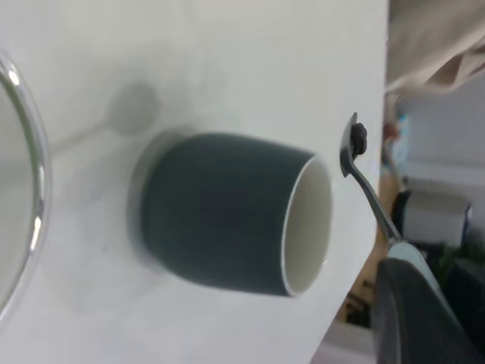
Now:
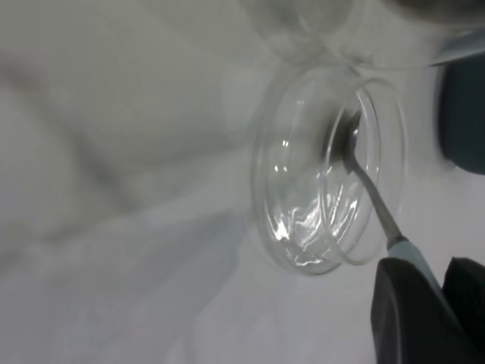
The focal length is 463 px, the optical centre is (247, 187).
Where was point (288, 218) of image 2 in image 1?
out of view
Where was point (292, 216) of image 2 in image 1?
out of view
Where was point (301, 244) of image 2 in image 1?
out of view
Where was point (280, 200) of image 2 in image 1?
out of view
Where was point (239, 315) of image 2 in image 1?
out of view
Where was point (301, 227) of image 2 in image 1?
out of view
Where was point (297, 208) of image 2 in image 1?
out of view
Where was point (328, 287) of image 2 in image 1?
out of view
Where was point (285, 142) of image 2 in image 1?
out of view
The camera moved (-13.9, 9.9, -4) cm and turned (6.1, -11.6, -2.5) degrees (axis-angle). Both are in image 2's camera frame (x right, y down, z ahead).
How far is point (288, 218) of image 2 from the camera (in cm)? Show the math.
Match in image 1: out of view, so can't triangulate
Depth by eye ≈ 19.0 cm
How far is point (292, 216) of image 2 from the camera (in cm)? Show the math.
Match in image 1: out of view, so can't triangulate
Depth by eye ≈ 19.2 cm
